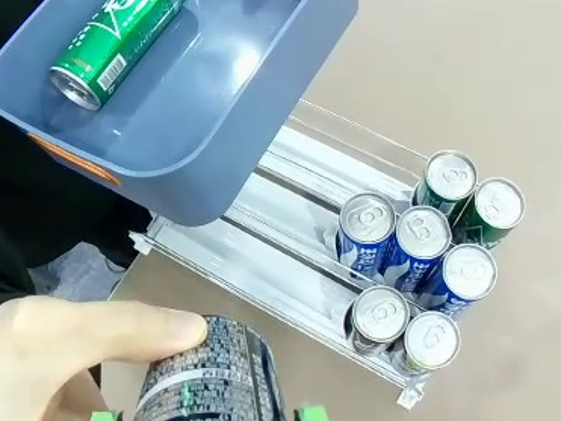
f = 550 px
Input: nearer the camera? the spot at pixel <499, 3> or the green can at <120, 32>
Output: The green can at <120, 32>.
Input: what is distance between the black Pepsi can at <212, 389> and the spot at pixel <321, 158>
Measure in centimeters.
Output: 55.9 cm.
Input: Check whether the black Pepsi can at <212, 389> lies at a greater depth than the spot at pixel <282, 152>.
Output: No.
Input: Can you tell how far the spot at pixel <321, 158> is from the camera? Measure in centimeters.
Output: 68.0 cm.
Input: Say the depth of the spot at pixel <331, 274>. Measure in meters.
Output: 0.626 m.
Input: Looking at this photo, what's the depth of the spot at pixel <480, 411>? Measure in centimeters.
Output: 55.9 cm.
